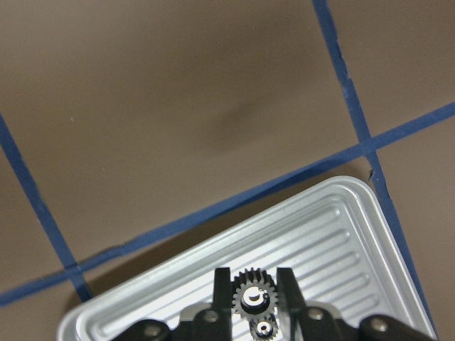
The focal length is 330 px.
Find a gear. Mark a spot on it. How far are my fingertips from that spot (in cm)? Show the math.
Where the fingertips would meet: at (253, 289), depth ~ 16.0 cm
Gear: at (254, 298), depth ~ 14.1 cm
Ahead = object depth - fingertip depth = 14.1 - 16.0 = -1.9 cm
Right of the fingertips ~ -0.1 cm
Down from the fingertips ~ -0.3 cm
Distance = sqrt(ahead**2 + right**2 + down**2) = sqrt((-1.9)**2 + (-0.1)**2 + (-0.3)**2) = 1.9 cm
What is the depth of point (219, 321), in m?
0.110
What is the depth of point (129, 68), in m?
0.231
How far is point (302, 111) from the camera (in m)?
0.241
